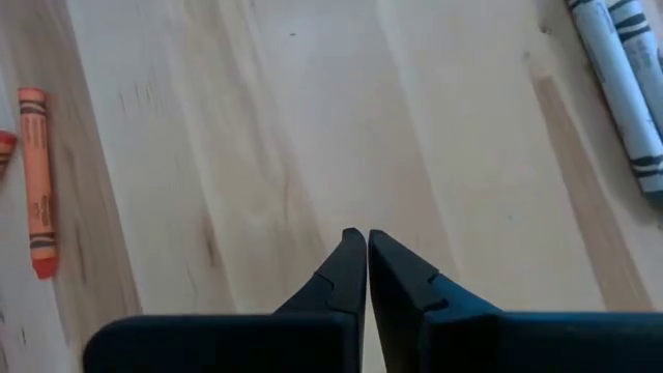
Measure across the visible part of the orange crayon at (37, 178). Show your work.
Physical size ≈ 8.8 cm
Edge pixels: (31, 88), (45, 277)
Apparent size = √((45 - 31)² + (277 - 88)²) = 190 px
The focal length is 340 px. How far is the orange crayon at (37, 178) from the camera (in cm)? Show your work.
Depth = focal length · physical size / apparent size = 340 · 8.8 / 190 = 15.7 cm
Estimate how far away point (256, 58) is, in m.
0.14
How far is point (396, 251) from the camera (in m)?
0.09
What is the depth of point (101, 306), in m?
0.15
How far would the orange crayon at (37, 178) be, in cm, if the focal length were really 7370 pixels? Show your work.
Depth = focal length · physical size / apparent size = 7370 · 8.8 / 190 = 341.3 cm
